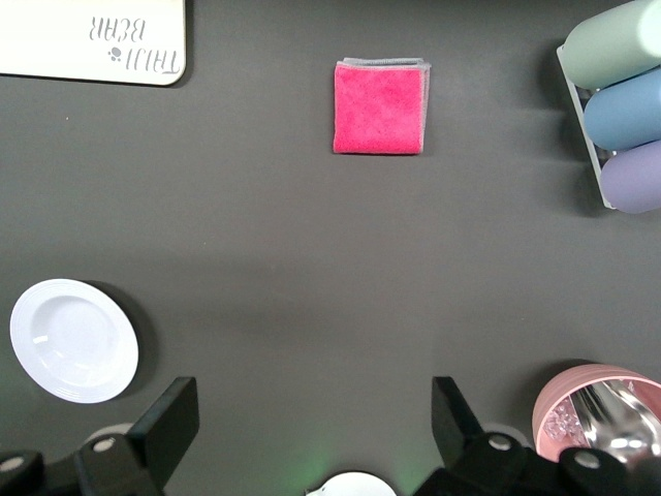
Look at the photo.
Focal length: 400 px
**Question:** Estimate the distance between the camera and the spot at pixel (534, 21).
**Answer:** 49.8 cm.

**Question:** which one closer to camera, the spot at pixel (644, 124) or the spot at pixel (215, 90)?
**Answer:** The spot at pixel (644, 124).

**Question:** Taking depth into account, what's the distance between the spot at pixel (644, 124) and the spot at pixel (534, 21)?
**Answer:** 19.7 cm.

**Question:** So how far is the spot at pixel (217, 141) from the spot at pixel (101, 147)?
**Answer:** 18.5 cm.

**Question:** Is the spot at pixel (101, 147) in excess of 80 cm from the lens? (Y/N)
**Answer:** N.

